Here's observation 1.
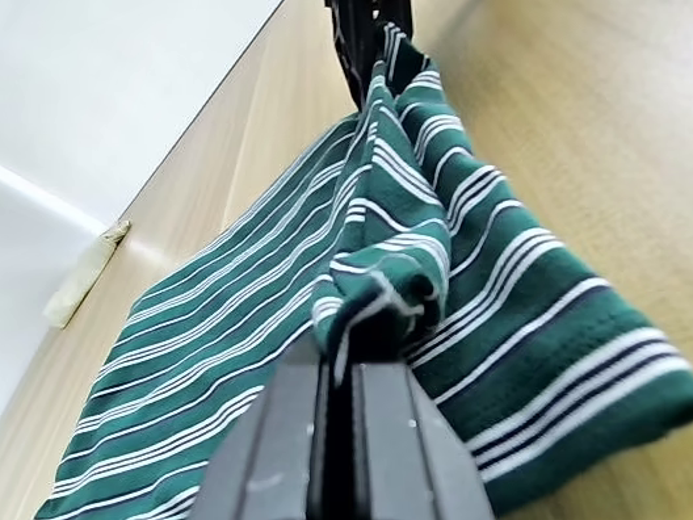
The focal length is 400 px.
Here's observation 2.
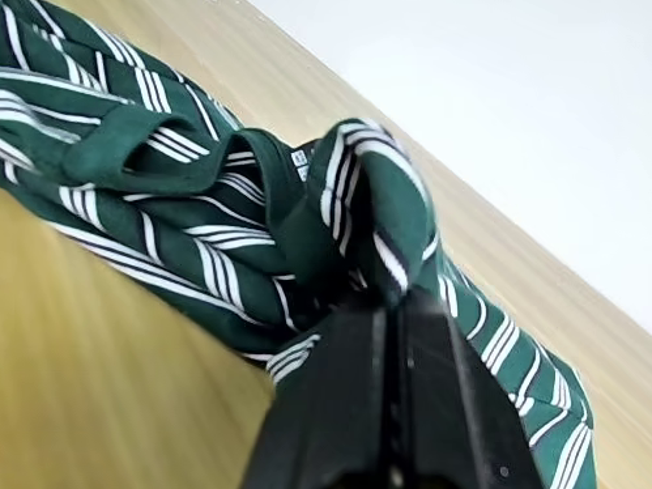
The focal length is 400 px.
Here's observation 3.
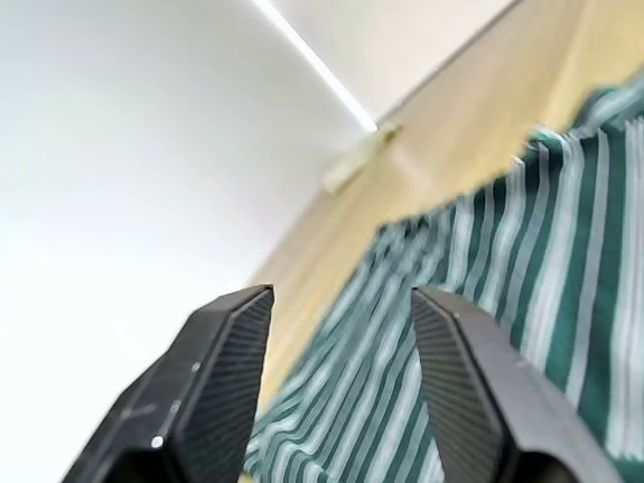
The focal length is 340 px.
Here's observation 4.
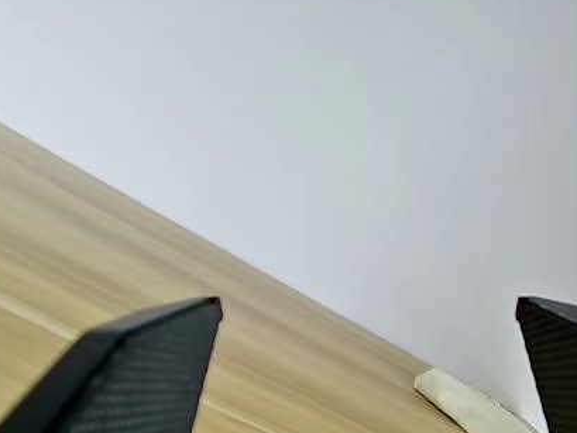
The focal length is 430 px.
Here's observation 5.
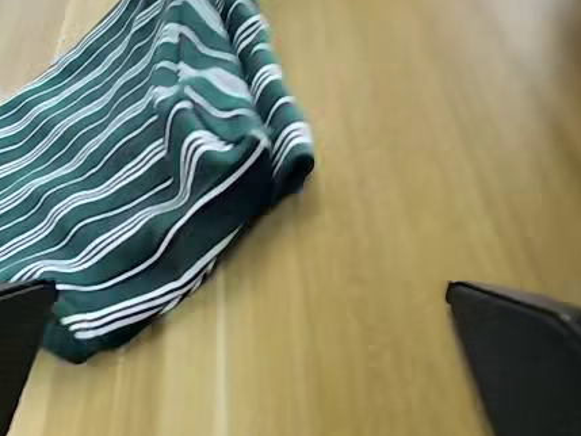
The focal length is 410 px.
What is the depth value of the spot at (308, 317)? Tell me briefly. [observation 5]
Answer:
About 12.2 cm.
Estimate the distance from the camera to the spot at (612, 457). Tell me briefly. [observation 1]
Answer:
About 7.9 cm.
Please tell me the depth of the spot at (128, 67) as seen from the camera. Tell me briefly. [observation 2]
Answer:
Somewhere near 23.5 cm.
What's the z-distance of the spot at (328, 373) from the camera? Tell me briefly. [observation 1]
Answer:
7.6 cm, roughly.
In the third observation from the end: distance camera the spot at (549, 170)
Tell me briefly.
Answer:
23.9 cm, roughly.
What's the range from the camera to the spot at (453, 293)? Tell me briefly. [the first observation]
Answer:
Depth: 9.6 cm.
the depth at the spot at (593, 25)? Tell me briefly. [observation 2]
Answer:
51.0 cm or so.
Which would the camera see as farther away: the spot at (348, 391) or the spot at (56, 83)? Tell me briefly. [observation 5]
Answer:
The spot at (56, 83) is farther.
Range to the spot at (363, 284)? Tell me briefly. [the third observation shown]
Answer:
Somewhere near 37.7 cm.
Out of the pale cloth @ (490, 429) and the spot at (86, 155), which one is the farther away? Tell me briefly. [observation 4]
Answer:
It would be the spot at (86, 155).
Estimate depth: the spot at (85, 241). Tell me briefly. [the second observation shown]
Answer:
Around 15.8 cm.
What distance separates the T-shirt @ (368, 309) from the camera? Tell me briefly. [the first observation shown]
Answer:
It's about 8.0 cm away.
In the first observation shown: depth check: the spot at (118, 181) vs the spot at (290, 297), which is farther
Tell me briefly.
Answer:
It would be the spot at (118, 181).
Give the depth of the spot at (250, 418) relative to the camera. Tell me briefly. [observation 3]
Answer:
The spot at (250, 418) sits about 7.9 cm away.
